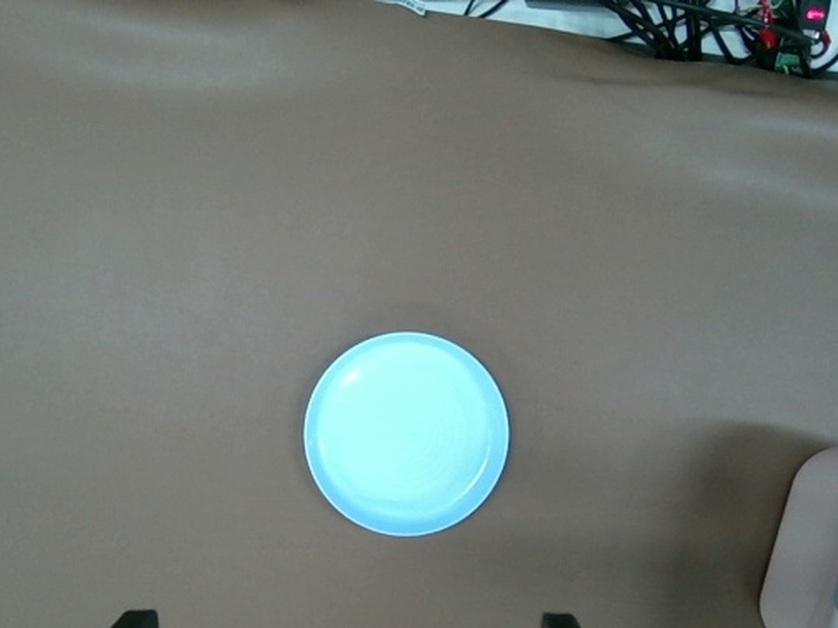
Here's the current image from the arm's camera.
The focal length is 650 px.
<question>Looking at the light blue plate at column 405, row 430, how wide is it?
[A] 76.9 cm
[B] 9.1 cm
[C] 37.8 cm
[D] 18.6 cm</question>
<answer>D</answer>
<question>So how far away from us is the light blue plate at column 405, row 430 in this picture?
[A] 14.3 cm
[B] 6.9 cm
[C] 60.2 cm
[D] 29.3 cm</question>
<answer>C</answer>
